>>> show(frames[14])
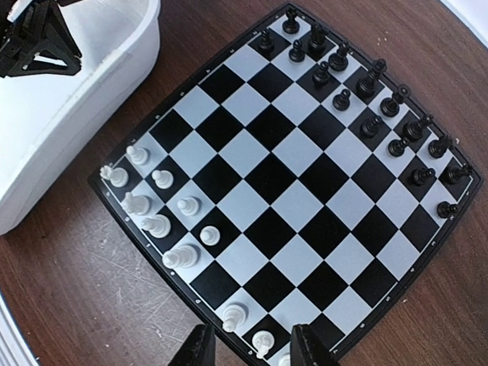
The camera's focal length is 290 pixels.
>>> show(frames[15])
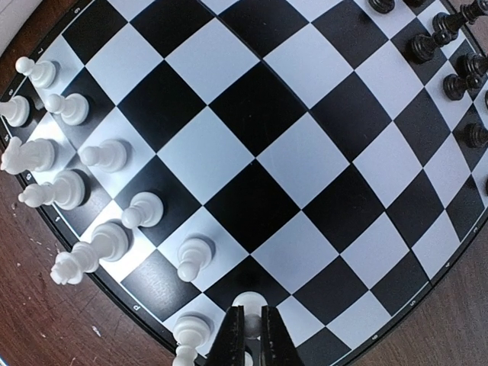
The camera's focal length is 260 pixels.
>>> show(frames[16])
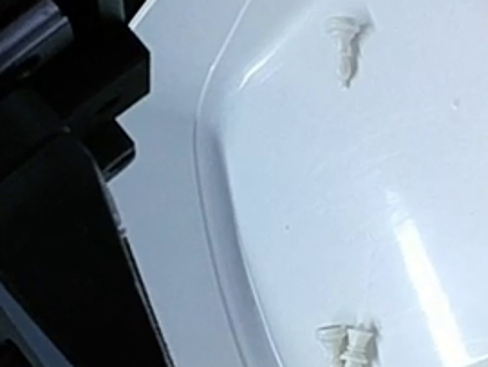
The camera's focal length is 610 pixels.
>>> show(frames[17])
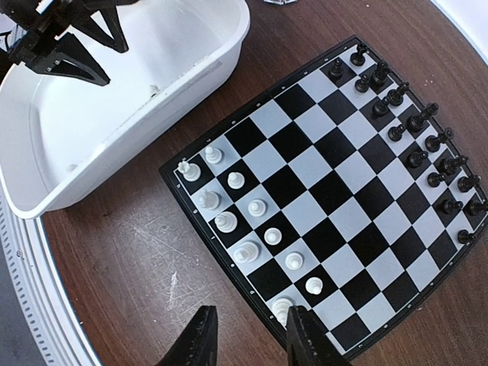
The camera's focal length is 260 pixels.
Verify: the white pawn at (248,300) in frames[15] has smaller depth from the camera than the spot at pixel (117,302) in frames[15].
yes
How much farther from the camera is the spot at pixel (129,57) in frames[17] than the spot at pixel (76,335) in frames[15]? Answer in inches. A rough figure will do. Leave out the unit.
7
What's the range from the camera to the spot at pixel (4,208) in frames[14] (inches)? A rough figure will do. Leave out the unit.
8
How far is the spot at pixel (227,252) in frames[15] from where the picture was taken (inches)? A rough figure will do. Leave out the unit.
5
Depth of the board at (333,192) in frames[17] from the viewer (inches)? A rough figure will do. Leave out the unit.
9
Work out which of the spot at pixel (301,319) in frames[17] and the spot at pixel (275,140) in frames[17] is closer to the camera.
spot at pixel (301,319) in frames[17]
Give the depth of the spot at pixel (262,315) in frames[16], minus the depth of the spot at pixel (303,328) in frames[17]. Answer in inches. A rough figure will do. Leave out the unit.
10
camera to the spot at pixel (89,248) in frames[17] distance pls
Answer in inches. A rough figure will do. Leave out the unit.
11
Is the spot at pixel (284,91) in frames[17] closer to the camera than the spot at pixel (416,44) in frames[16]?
yes
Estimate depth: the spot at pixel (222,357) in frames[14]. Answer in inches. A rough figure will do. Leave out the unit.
9
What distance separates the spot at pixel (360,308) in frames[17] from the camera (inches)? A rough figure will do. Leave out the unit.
8
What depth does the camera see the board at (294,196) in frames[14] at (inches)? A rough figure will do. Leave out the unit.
9
